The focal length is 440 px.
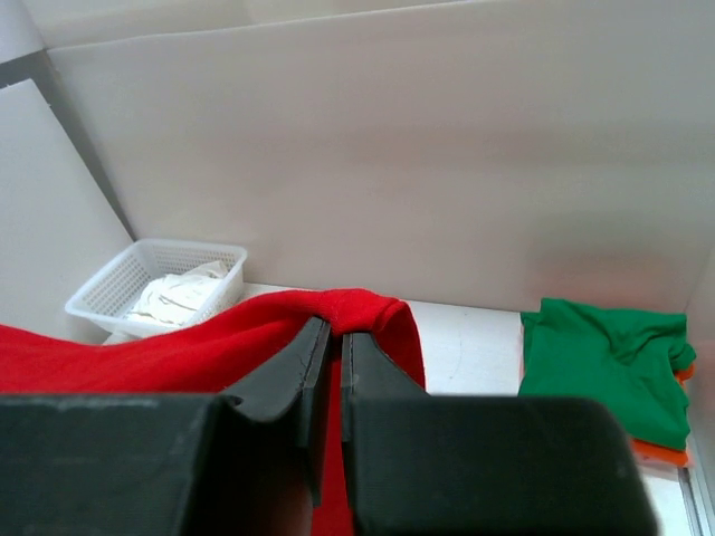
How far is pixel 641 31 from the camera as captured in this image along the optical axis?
0.522 meters

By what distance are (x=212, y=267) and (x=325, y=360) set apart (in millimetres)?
965

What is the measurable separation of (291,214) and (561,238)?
499 millimetres

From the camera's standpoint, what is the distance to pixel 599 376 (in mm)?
629

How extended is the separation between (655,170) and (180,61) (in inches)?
30.10

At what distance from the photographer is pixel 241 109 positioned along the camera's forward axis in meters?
0.756

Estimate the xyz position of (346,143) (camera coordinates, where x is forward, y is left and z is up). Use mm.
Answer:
(736, 18, 221)

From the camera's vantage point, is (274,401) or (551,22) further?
(551,22)

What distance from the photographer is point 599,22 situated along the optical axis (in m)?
0.529

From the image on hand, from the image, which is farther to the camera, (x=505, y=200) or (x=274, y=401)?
(x=505, y=200)

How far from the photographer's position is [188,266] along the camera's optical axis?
1.073m

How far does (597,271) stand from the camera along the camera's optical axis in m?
0.750

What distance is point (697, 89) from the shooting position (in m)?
0.542

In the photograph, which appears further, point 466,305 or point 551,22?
point 466,305

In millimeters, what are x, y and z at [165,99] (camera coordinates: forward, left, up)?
(793, 351, 320)

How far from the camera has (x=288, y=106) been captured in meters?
0.725

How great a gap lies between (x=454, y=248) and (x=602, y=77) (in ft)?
1.150

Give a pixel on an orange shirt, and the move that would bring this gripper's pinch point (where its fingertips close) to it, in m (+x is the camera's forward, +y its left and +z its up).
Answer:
[659, 452], offset (0.432, -0.413, -0.223)
